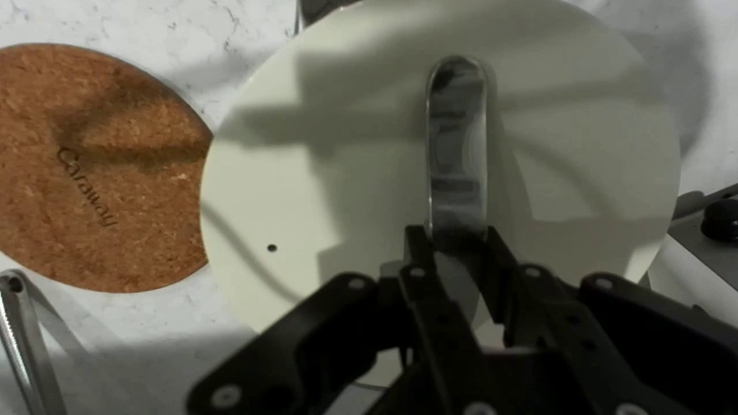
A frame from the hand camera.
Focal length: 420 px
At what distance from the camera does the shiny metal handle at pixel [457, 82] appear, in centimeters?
Looks like 14.5 cm.
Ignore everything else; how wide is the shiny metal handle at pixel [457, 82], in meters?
Approximately 0.021 m.
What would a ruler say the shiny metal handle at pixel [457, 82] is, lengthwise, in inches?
About 2.5 in.
